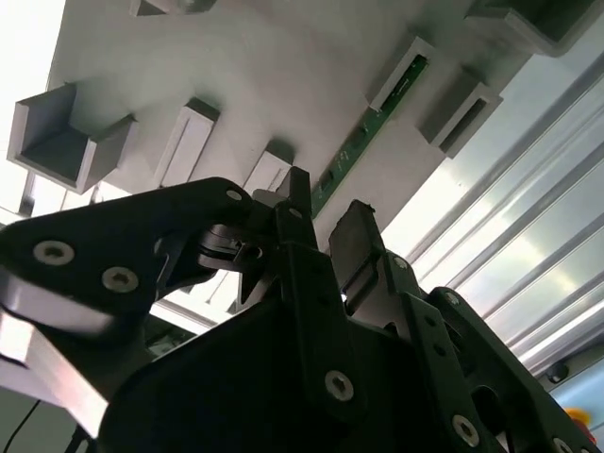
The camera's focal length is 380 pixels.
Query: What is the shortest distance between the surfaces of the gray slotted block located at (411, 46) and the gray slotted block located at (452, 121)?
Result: Approx. 2.4 centimeters
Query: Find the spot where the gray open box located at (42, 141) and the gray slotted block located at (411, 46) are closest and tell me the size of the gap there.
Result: Approx. 12.5 centimeters
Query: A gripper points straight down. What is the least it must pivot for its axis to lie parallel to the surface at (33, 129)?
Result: Approx. 4°
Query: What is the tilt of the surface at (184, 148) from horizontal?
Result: Approx. 6°
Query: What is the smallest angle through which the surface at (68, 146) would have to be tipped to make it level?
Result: Approx. 84°
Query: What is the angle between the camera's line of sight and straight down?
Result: Approx. 35°
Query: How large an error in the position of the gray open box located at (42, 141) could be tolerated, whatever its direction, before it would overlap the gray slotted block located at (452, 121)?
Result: Approx. 15.3 centimeters
